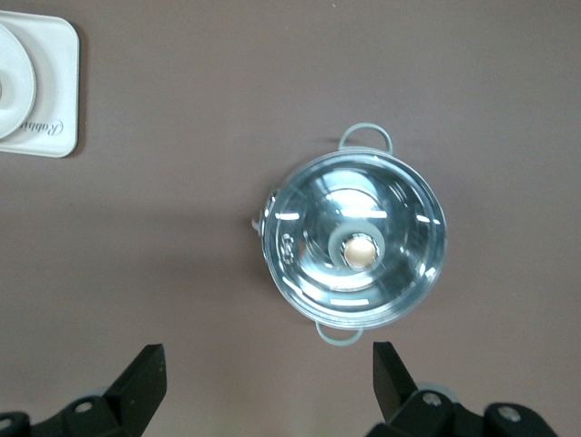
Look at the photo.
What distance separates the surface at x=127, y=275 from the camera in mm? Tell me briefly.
About 624 millimetres from the camera.
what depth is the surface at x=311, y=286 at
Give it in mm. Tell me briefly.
The camera is 539 millimetres from the surface at x=311, y=286.
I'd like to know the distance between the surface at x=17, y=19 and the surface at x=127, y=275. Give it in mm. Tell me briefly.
Best guess: 449 millimetres.
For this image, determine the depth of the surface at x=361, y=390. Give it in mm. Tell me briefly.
About 634 millimetres from the camera.
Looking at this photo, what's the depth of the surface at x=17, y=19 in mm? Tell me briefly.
Roughly 570 millimetres from the viewpoint.
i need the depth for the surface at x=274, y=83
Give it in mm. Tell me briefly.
Roughly 569 millimetres from the viewpoint.
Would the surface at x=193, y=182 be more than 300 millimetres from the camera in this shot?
yes
